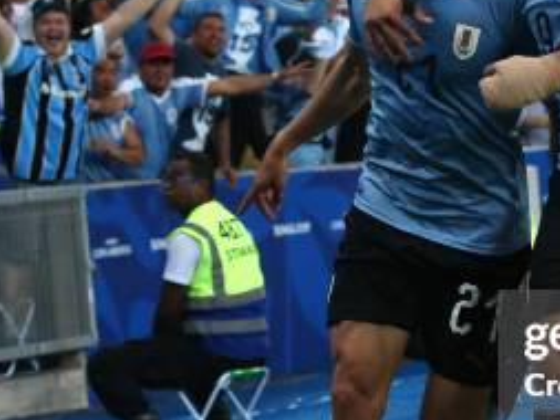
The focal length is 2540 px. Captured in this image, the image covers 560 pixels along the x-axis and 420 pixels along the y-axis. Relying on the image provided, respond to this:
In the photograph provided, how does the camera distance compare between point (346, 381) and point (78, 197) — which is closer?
point (346, 381)

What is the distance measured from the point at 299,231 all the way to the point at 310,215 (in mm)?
163

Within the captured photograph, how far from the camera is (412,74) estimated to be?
7665mm

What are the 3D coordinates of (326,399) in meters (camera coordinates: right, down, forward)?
(0.31, 1.25, 16.85)

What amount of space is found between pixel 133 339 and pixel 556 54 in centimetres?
896

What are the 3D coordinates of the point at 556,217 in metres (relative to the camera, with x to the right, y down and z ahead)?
(0.83, 0.02, 7.59)

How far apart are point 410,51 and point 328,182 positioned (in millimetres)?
10755

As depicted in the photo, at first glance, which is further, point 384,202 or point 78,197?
point 78,197

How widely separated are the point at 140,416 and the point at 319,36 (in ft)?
19.3

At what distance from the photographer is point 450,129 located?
7685 mm

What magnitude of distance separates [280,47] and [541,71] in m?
12.2

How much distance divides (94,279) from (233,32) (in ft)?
9.42

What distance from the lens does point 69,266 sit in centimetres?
1617

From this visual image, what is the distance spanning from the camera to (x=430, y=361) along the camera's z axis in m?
7.85

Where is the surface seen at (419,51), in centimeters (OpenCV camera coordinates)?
(42, -47, 758)

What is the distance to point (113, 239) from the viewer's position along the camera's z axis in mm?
16616

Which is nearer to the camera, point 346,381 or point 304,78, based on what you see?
point 346,381

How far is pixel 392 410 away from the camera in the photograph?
16127 millimetres

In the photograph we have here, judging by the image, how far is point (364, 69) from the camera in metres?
8.10

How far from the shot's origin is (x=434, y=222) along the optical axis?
25.3 ft

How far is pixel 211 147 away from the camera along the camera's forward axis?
1765cm
